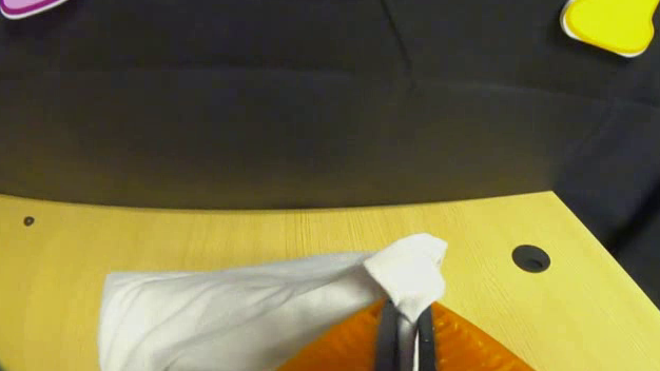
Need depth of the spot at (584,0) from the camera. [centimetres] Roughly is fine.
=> 20 centimetres from the camera.
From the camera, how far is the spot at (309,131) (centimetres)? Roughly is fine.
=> That's 31 centimetres.
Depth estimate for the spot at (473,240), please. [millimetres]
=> About 408 millimetres.
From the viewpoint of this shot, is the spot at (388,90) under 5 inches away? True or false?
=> False
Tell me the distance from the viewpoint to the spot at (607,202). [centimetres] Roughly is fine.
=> 46 centimetres or so.
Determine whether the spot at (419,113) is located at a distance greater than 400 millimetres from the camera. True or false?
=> False
